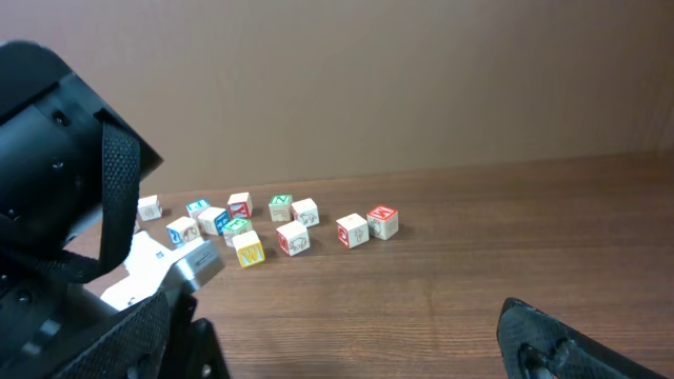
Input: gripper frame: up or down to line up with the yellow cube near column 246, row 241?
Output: down
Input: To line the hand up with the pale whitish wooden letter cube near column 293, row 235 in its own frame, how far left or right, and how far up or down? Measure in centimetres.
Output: left by 5.2 centimetres, then down by 15.9 centimetres
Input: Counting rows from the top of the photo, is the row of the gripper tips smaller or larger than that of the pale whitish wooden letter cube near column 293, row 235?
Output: larger
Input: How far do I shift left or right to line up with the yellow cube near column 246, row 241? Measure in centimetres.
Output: left by 10.9 centimetres
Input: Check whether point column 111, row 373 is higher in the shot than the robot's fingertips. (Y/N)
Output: N
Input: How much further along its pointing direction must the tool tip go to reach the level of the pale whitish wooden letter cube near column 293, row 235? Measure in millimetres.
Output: 292 millimetres
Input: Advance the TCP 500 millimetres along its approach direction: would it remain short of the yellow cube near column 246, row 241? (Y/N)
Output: N
